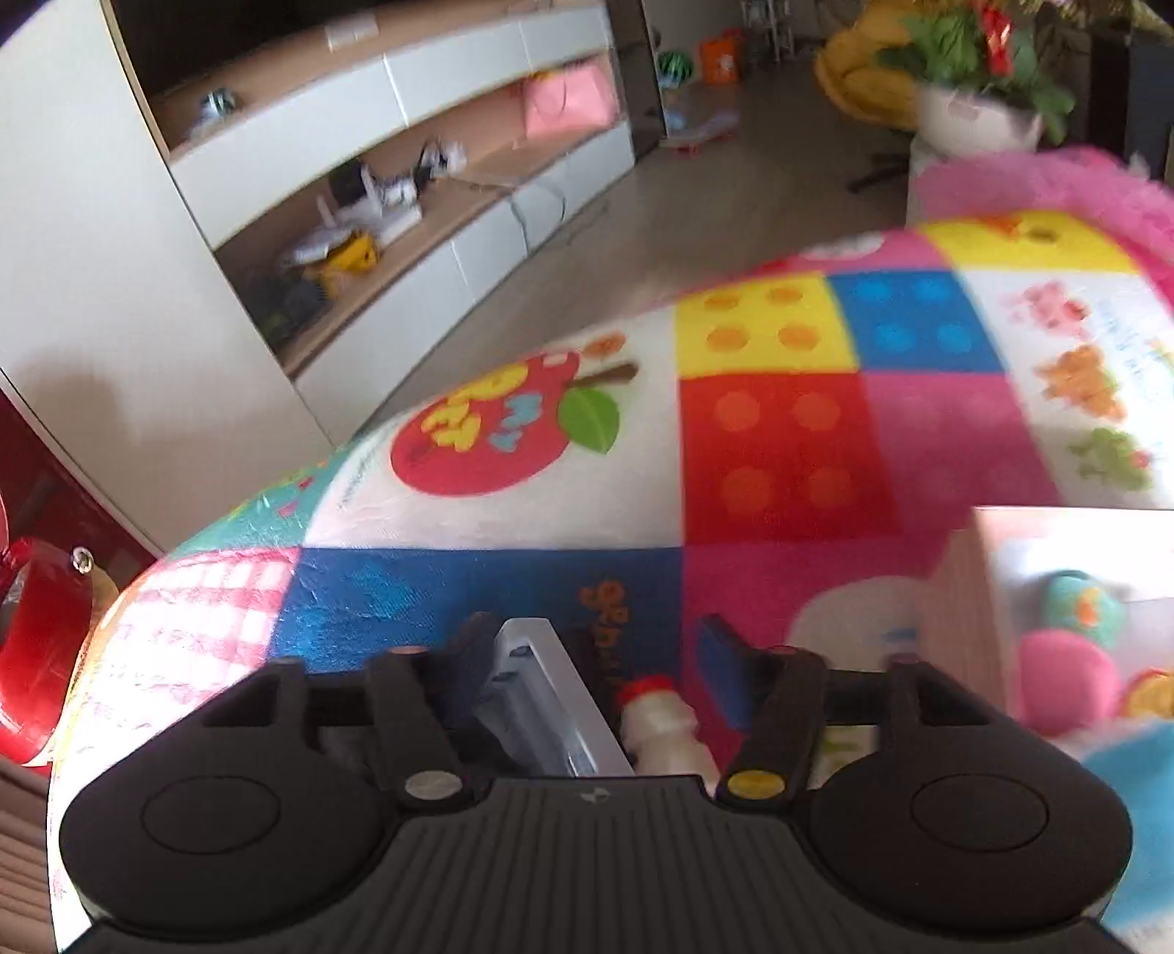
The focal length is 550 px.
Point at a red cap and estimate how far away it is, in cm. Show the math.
Pixel: (654, 684)
Opposite edges: (616, 697), (671, 680)
Size in the image = sqrt((671 - 616)**2 + (697 - 680)**2) = 58 px
Actual size ~ 1.9 cm
Distance from the camera = focal length * actual size / size in the image = 550 * 1.9 / 58 = 18.0 cm
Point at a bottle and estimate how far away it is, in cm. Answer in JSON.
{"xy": [658, 723], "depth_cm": 16.2}
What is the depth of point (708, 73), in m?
2.97
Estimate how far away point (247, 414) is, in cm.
91.0
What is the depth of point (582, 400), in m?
0.28
